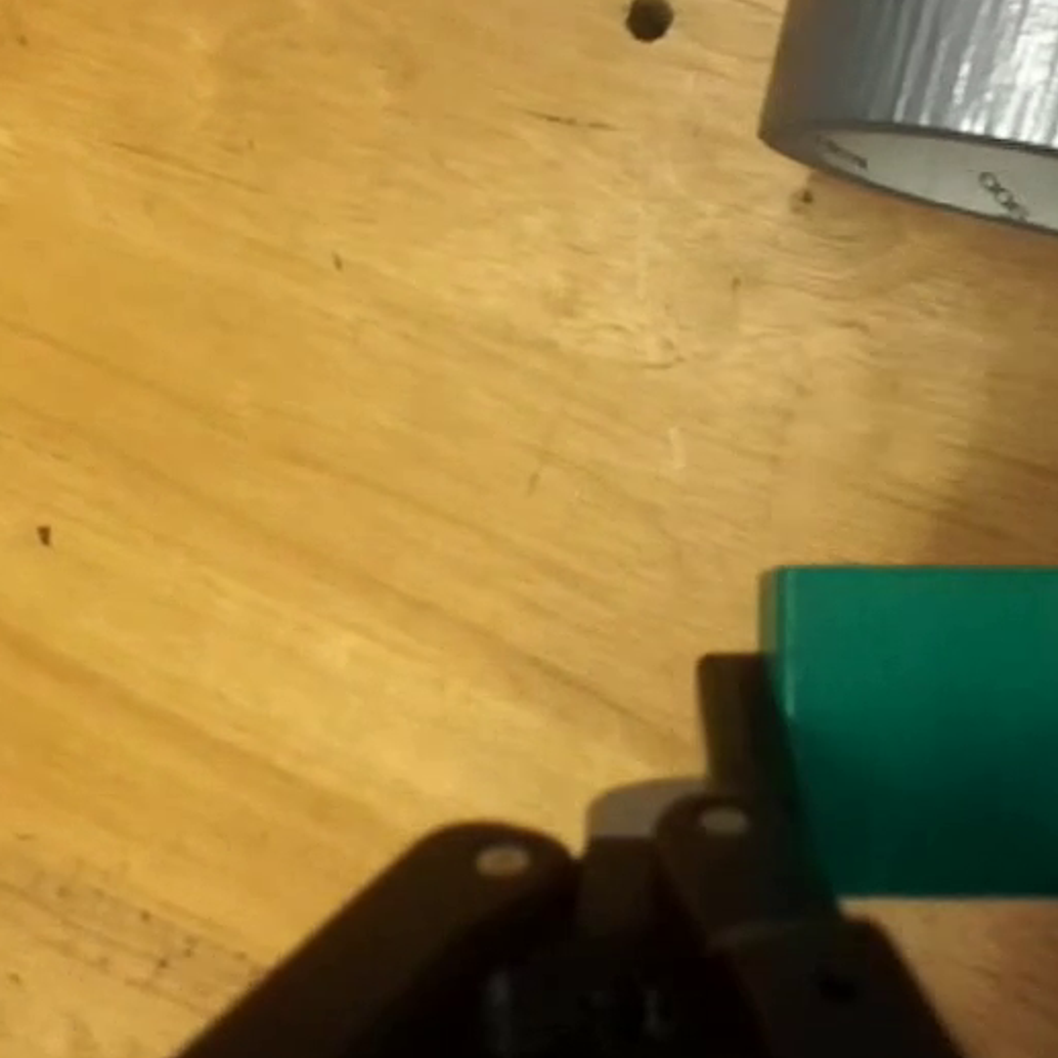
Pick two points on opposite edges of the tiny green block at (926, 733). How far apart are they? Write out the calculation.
True span ≈ 3.2 cm
Edges: (925, 568), (928, 895)
Span in the image = √((928 - 925)² + (895 - 568)²) = 327 px
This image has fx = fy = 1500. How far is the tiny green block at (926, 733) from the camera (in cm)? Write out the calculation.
Distance from the camera = focal length × true span / span in the image = 1500 × 3.2 / 327 = 14.7 cm
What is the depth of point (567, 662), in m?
0.322
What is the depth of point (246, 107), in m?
0.327
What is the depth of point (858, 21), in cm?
22.4
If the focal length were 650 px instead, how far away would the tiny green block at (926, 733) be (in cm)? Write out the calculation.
Distance from the camera = focal length × true span / span in the image = 650 × 3.2 / 327 = 6.4 cm
